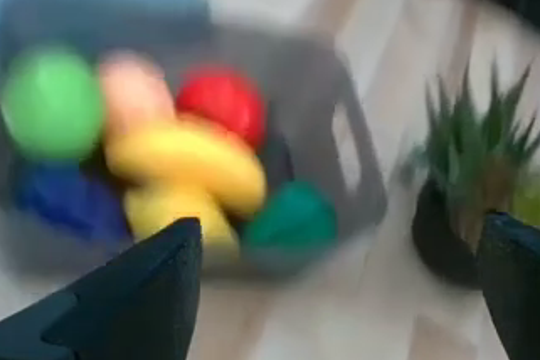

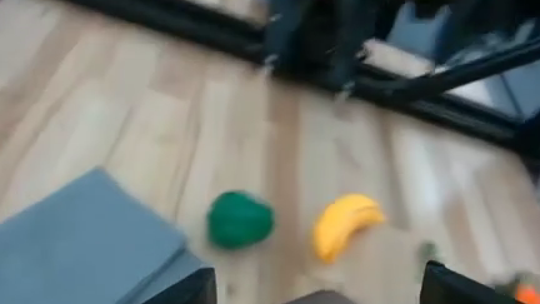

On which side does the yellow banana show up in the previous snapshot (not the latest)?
left
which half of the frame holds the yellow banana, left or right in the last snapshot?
right
